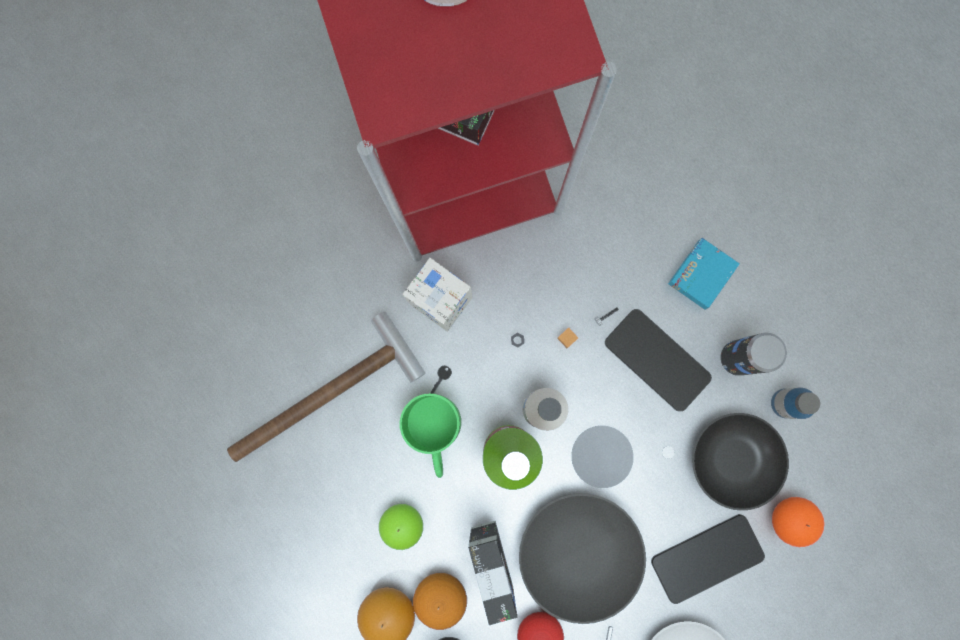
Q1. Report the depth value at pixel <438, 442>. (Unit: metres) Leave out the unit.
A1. 1.21

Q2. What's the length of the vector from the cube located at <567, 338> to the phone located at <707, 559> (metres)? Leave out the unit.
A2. 0.38

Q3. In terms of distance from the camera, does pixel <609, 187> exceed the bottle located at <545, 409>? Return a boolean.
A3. True

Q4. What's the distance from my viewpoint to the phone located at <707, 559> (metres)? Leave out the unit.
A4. 1.18

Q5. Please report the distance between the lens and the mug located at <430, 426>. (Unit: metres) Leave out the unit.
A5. 1.21

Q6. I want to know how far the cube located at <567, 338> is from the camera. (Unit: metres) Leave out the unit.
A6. 1.20

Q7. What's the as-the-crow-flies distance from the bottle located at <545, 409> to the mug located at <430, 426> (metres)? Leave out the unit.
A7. 0.23

